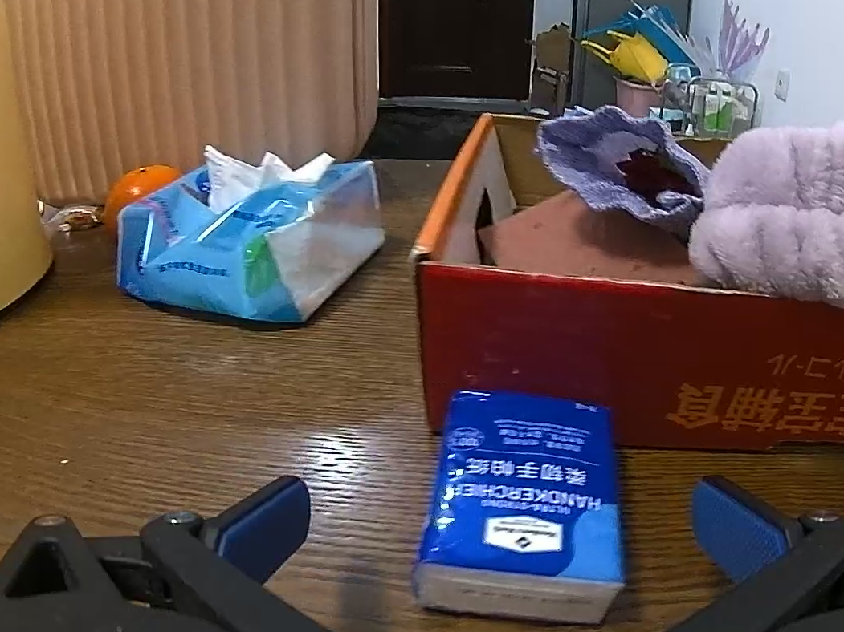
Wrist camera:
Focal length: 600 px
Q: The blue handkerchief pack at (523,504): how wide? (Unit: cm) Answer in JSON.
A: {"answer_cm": 5.2}
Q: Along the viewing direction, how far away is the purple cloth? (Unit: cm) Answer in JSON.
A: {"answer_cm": 24.6}
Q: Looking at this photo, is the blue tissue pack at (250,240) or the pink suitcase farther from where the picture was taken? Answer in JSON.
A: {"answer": "pink suitcase"}
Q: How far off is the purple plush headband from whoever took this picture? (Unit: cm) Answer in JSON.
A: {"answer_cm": 16.3}
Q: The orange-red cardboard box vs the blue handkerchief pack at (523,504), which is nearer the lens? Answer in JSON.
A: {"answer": "blue handkerchief pack"}
